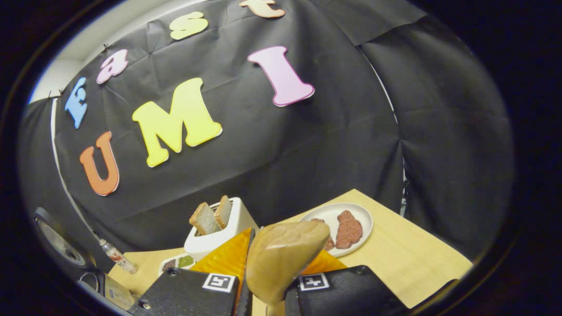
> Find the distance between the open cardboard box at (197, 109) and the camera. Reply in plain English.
I can't tell, because I don't see any open cardboard box.
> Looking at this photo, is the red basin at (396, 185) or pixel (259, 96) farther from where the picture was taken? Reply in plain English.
I can't see the red basin here.
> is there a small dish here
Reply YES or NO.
YES.
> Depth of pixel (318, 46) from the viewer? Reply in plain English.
From where the picture was taken, pixel (318, 46) is about 56.9cm away.
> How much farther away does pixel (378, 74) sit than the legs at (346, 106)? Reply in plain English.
I can't find the legs in this picture.
